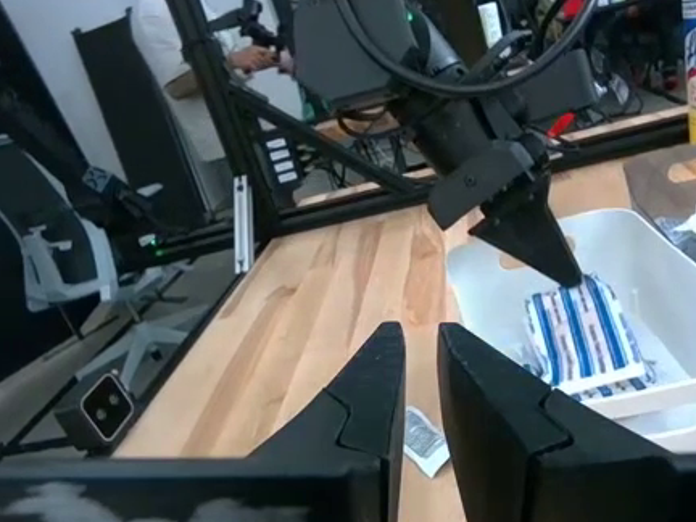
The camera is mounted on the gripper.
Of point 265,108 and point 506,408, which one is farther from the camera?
point 265,108
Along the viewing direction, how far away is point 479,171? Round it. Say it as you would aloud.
twenty-six centimetres
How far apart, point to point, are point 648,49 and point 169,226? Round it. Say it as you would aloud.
three hundred sixty-seven centimetres
